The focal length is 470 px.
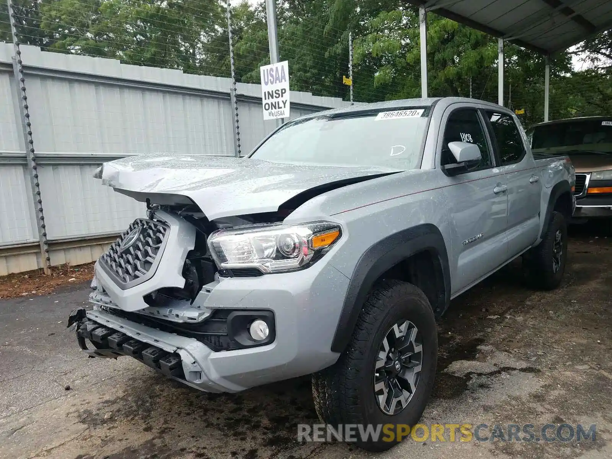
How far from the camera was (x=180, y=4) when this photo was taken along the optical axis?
779 centimetres

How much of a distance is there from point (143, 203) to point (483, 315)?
532cm

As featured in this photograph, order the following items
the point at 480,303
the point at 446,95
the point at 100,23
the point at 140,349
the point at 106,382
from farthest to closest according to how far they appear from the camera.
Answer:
the point at 446,95 > the point at 100,23 > the point at 480,303 > the point at 106,382 > the point at 140,349

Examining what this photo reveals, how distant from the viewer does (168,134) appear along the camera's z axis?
7691mm

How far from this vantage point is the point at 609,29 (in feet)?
39.5

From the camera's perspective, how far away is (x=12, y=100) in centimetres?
616

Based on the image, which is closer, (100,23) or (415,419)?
(415,419)

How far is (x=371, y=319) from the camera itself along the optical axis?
2229mm

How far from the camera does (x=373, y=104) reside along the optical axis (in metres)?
3.75

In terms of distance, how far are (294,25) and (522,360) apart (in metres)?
14.2

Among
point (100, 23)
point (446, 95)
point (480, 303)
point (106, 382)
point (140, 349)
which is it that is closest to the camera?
point (140, 349)

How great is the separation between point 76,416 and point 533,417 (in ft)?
8.89

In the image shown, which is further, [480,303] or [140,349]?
[480,303]

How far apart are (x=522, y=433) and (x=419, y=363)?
0.66 metres

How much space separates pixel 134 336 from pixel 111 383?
129 centimetres

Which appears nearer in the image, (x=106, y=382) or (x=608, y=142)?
(x=106, y=382)

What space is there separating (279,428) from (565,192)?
13.4ft

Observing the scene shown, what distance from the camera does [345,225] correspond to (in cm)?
215

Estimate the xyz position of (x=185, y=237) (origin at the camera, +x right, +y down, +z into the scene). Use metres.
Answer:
(-0.58, 0.04, 2.27)

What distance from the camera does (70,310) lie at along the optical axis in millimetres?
4992

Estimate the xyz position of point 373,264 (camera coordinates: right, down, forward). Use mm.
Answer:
(312, 165, 2203)

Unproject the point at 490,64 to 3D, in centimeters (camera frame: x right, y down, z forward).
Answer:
(480, -429, 1229)

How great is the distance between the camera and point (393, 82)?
13633 mm
